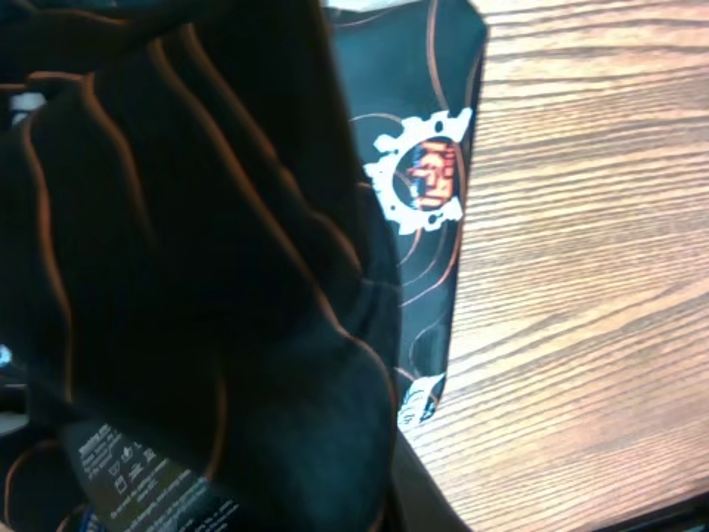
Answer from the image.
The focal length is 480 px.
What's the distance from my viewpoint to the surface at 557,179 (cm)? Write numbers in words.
Twenty-one centimetres.
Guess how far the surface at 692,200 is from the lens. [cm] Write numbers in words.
Twenty-three centimetres.
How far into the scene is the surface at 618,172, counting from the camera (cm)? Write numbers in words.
Twenty-one centimetres.
